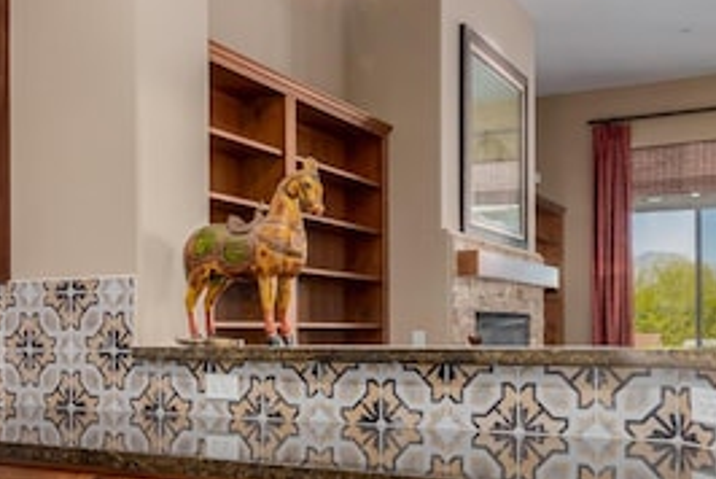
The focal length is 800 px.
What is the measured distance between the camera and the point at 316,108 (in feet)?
12.8

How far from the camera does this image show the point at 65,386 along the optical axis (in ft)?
8.33

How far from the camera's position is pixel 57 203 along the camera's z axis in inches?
103

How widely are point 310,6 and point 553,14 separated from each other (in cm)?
210

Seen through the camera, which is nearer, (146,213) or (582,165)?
(146,213)

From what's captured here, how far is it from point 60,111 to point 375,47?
2395mm

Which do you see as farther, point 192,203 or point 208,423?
point 192,203

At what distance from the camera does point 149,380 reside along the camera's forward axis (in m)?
2.39

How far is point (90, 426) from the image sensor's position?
218cm

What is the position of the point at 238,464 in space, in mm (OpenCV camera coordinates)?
(-238, 461, 1615)

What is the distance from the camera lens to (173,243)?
2573mm

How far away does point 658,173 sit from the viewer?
23.3 ft

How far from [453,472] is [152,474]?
0.68 metres

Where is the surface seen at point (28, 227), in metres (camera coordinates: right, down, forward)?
(-1.03, -0.02, 2.67)

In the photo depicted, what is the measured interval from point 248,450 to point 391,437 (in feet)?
1.09

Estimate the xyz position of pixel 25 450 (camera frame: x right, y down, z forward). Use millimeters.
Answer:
(-762, 498, 1898)

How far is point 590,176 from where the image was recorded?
7417 millimetres

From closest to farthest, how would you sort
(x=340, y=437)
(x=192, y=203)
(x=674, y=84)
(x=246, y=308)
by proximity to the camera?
1. (x=340, y=437)
2. (x=192, y=203)
3. (x=246, y=308)
4. (x=674, y=84)

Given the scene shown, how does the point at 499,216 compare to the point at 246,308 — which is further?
the point at 499,216

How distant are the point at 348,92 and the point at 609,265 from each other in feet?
11.7

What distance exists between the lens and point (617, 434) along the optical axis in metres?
1.68

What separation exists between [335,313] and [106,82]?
85.2 inches

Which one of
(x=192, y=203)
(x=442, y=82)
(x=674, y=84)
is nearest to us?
(x=192, y=203)
